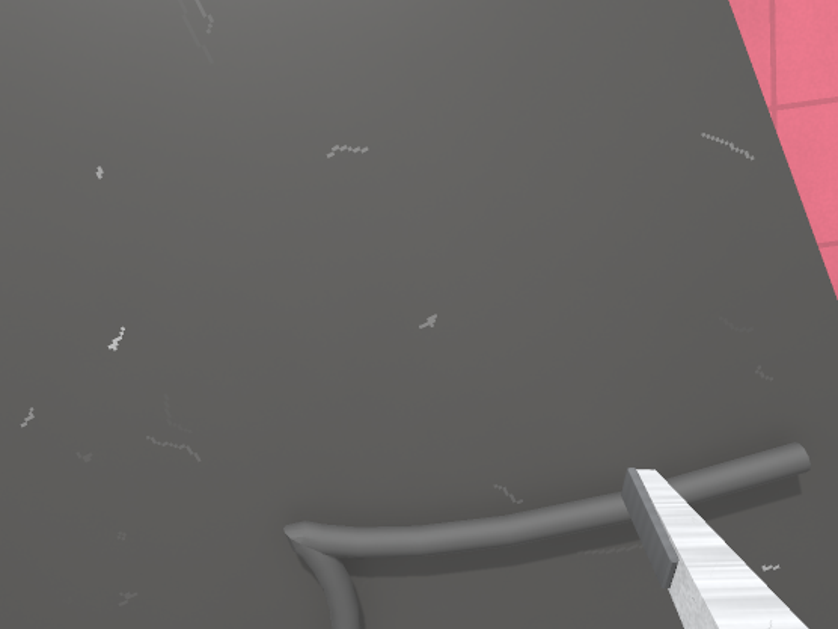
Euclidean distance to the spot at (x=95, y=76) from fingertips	99 millimetres
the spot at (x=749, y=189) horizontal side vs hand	right
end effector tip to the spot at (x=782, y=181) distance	129 millimetres
